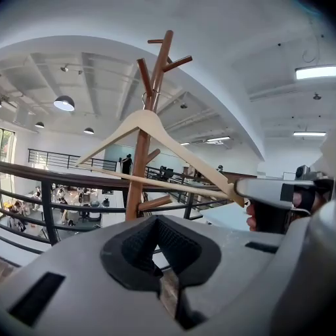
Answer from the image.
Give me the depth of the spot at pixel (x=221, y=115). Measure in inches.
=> Approximately 62.1 in.
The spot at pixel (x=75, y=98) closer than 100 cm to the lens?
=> No.
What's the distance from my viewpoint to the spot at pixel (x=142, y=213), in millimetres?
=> Approximately 227 mm.
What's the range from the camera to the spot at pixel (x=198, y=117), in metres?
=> Approximately 3.889 m.
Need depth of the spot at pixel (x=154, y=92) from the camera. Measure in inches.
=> Approximately 8.4 in.
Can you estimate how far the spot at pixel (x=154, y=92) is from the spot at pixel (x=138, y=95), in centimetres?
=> Approximately 414.7 cm.
